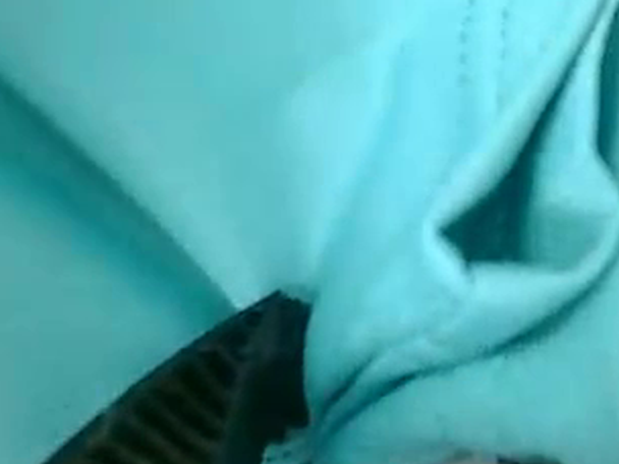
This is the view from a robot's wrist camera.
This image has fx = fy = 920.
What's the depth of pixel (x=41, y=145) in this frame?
5.6 inches.
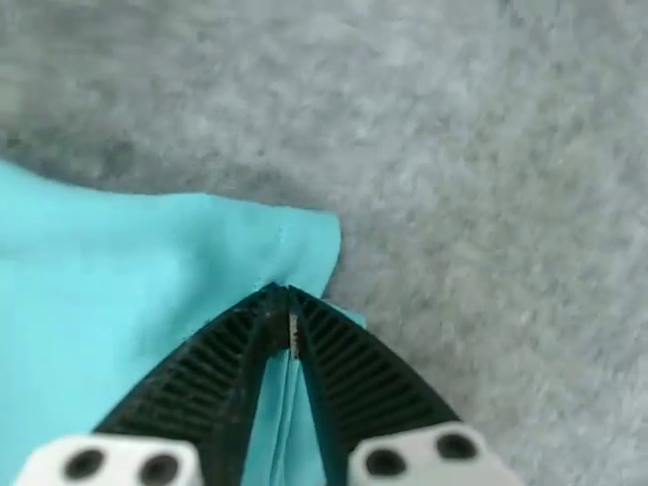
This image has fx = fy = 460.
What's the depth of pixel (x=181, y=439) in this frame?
3.2 inches.
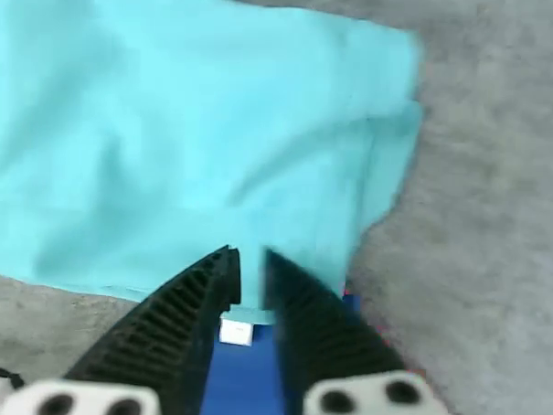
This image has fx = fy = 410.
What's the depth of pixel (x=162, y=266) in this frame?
7.5 inches.
